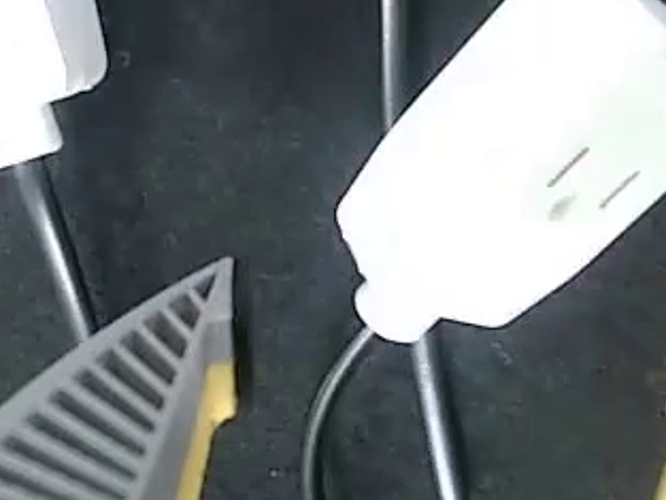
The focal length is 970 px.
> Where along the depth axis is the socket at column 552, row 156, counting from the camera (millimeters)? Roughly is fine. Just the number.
112
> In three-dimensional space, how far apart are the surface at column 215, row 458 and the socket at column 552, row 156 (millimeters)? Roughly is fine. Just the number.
88
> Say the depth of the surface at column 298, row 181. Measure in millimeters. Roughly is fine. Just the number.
151
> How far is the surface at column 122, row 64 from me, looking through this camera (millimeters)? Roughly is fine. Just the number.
150
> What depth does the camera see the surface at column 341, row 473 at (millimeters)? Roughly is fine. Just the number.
168
